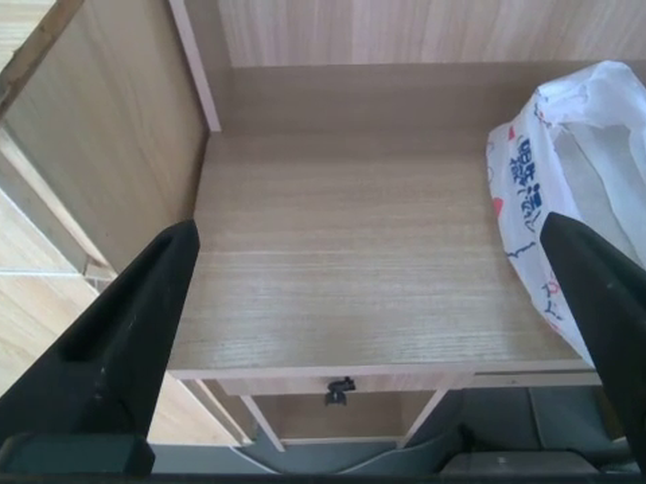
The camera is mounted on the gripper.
Operator: what is distance of the bag @ (x=596, y=188) to the camera
Robot: 53.8 cm
Operator: what is distance of pixel (x=486, y=202) to the camera
Robot: 53.6 cm
Operator: what is distance of pixel (x=504, y=370) to the camera
Robot: 44.3 cm
Operator: what is distance of pixel (x=569, y=340) to the camera
Robot: 41.4 cm
Operator: what is distance of pixel (x=547, y=373) to the camera
Robot: 49.3 cm
